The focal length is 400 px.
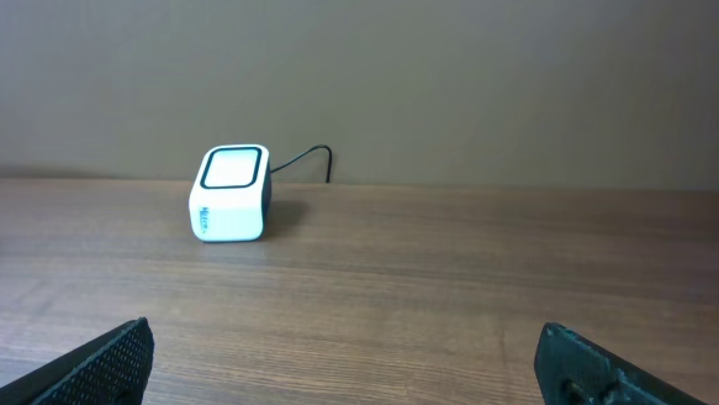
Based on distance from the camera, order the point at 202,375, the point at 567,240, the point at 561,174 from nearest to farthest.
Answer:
the point at 202,375, the point at 567,240, the point at 561,174

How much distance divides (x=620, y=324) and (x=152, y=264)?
1.552ft

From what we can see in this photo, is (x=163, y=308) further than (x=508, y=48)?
No

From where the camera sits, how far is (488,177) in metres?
0.613

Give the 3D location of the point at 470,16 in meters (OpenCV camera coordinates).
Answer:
(0.142, -0.239, 0.514)

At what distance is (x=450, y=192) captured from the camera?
598 mm

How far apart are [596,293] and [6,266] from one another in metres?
0.646

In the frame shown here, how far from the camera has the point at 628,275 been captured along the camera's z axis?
410 millimetres

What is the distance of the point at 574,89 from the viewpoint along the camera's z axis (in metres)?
0.540

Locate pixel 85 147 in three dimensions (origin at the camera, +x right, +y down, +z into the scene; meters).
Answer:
(-0.481, -0.096, 0.676)

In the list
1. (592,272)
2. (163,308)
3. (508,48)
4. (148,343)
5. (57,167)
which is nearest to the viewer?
(148,343)

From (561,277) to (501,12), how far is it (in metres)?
0.332

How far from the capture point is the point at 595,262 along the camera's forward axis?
1.419 feet

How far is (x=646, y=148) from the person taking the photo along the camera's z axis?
565 millimetres

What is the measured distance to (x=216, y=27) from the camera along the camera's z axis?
55.9cm

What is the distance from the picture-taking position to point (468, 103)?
0.565 meters

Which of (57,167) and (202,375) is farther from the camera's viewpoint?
(57,167)

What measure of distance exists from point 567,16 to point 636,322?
368 millimetres

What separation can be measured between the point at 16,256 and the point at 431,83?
57.8 centimetres

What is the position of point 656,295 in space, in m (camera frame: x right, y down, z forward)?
(0.277, 0.087, 0.383)

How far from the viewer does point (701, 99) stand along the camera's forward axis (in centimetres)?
52.7

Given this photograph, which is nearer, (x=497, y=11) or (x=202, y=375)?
(x=202, y=375)

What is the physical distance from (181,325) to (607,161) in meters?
0.587
